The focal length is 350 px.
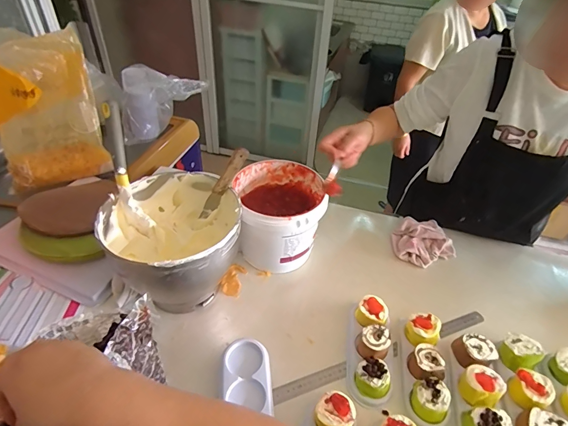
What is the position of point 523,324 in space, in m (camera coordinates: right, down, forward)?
(0.546, 0.253, 0.791)

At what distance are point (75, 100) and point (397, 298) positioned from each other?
928 mm

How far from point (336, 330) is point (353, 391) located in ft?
0.405

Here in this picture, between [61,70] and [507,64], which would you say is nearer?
[507,64]

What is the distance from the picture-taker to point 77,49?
881 millimetres

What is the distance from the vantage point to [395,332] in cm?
72.2

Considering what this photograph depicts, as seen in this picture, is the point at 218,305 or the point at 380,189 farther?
the point at 380,189

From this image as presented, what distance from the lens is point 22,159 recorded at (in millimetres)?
914

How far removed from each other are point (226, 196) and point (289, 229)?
148 mm

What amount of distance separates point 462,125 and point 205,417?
78.1cm

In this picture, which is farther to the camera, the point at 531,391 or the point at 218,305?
the point at 218,305

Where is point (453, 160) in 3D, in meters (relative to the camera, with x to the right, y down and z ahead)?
(0.426, -0.132, 0.864)

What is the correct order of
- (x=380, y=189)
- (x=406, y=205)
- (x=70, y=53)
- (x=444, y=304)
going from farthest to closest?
(x=380, y=189) > (x=406, y=205) > (x=70, y=53) > (x=444, y=304)

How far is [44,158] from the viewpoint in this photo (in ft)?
3.055

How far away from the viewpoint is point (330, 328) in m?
0.731

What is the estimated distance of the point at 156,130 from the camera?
1.239 meters

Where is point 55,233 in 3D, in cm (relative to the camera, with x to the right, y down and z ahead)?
(-49.2, 4.4, 78.1)

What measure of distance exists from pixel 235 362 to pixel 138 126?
2.823ft

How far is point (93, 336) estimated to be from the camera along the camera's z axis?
42.4 centimetres

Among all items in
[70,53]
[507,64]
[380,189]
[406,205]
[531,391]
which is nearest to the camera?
[531,391]

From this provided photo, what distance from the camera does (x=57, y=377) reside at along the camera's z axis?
0.280m

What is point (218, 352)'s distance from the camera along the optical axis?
0.678 m

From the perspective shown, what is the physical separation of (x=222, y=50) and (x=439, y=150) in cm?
207.4
